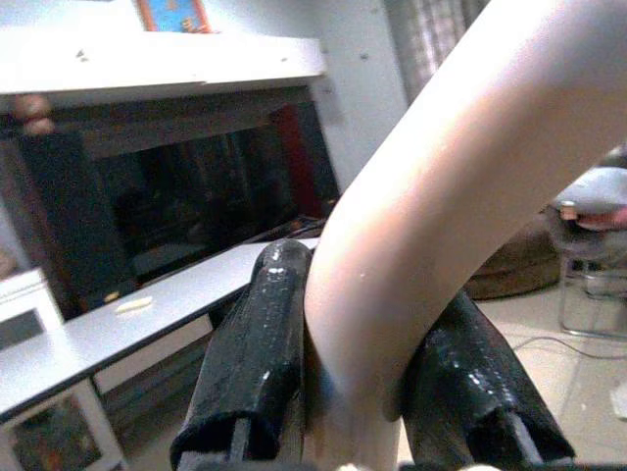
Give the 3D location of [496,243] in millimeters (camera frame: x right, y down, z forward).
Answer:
(28, 2, 61)

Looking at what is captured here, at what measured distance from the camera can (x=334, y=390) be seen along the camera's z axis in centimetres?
6.6

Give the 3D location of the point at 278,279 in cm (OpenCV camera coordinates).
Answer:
(-0.6, 0.9, 7.2)

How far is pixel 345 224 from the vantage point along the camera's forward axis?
2.43 inches

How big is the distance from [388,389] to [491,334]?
0.019 m

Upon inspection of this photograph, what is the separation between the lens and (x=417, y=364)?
2.57 inches

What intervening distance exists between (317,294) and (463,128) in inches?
1.31

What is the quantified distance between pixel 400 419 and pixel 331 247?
3.6cm

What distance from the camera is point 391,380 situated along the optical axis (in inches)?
2.57

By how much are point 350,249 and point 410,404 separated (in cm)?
3.1

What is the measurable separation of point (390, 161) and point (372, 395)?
1.51 inches

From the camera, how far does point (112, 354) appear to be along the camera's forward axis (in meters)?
0.894

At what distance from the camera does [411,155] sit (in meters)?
0.057

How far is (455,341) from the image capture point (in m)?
0.061

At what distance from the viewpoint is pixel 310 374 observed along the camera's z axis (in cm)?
6.7

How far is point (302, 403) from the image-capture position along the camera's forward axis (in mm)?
62

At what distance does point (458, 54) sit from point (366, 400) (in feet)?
0.187

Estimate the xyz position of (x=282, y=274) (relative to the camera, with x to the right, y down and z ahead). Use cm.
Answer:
(-0.6, 0.8, 7.4)
